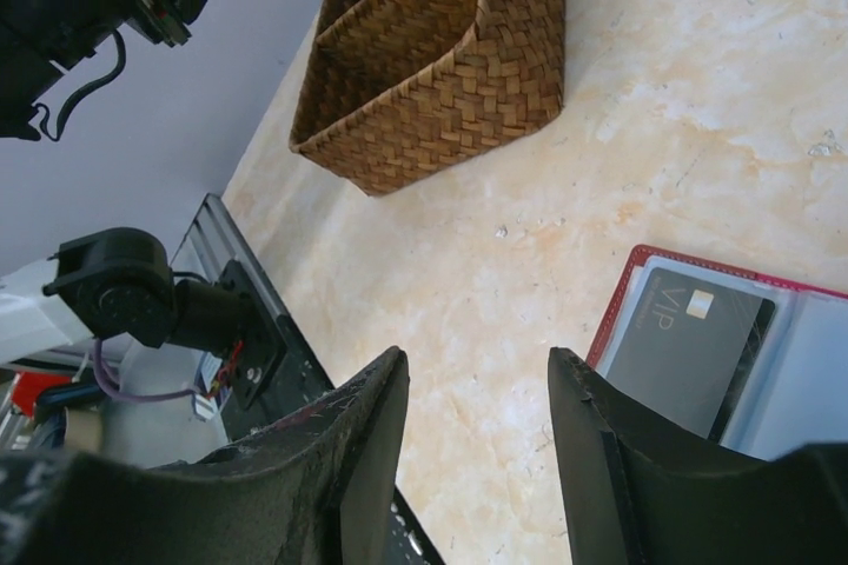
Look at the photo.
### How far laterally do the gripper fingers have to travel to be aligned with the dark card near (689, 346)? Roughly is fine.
8 cm to the right.

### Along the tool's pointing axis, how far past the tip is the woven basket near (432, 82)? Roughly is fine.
19 cm.

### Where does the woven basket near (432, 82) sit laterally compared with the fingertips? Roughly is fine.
3 cm to the left.

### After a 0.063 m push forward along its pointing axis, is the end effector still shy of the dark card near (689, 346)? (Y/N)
N.

